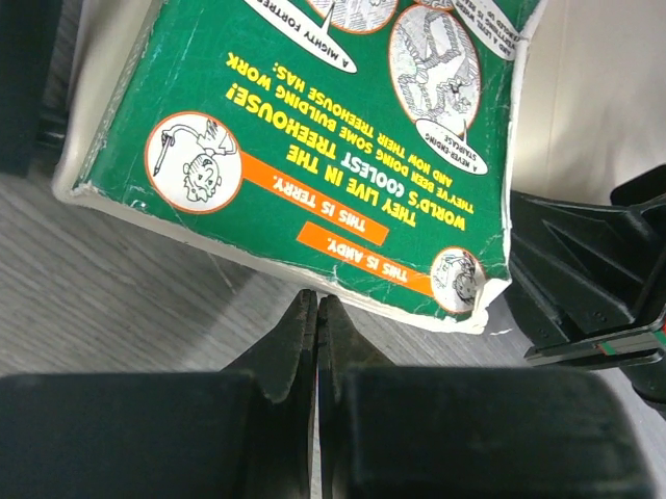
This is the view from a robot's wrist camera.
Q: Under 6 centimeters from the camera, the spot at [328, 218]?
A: No.
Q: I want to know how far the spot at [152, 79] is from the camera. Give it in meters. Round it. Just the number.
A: 0.11
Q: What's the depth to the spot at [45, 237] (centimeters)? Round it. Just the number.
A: 13
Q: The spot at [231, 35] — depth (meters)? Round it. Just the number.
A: 0.11
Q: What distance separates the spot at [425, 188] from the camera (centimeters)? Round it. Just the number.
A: 15
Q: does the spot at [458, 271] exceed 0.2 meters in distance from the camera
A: No.
